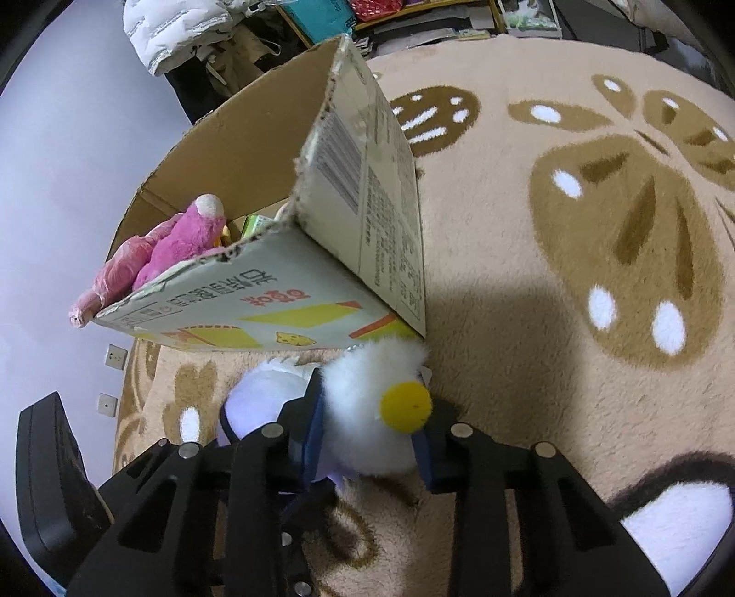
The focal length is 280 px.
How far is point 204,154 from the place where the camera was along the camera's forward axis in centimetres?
17.9

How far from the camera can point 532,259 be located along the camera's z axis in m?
0.129

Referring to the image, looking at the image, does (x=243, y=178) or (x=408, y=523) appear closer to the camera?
(x=408, y=523)

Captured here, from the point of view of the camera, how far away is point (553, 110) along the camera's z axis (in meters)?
0.152

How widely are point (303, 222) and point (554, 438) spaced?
13.0cm

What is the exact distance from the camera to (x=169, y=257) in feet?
0.436

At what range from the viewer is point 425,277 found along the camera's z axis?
155 millimetres

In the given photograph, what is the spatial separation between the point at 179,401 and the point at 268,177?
0.220m

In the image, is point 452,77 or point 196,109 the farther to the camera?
point 196,109

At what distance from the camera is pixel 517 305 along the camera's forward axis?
4.95 inches

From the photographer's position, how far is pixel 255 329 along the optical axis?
0.419 feet

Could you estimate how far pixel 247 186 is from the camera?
0.220 meters

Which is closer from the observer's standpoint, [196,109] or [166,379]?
[166,379]

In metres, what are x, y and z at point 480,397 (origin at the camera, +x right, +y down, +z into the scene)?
(0.053, 0.043, 0.119)

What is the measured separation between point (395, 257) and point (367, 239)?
2.7 centimetres

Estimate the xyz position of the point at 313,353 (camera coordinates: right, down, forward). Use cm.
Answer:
(-3.3, 3.0, 17.1)

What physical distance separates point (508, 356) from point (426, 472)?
0.250 feet
